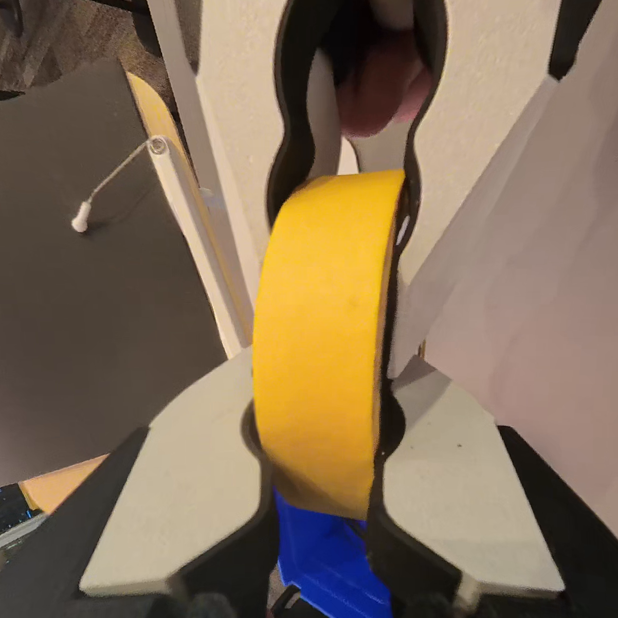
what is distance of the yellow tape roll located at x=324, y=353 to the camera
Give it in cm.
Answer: around 7.9 cm
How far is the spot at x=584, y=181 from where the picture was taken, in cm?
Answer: around 30.5 cm
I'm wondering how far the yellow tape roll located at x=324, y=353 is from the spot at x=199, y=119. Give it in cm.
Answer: around 57.4 cm
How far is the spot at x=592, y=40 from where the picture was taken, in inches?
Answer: around 11.5 in
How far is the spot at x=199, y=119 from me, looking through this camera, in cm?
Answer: around 58.3 cm
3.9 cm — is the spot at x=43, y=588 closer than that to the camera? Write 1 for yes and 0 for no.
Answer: 0
